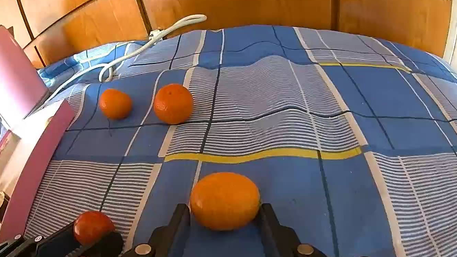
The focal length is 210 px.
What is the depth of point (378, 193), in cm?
11.5
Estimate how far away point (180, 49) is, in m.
0.322
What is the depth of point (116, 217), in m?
0.139
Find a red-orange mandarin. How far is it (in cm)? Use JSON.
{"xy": [92, 226], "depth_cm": 11.5}
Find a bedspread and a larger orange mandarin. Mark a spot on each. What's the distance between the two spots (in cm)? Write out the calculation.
Bedspread: pixel (348, 195), depth ≈ 12.1 cm
Larger orange mandarin: pixel (225, 200), depth ≈ 10.5 cm
Difference across the image ≈ 8.3 cm
Depth difference = 12.1 − 10.5 = 1.6 cm
Distance = √(difference across the image² + depth difference²) = √(8.3² + 1.6²) = 8.5 cm
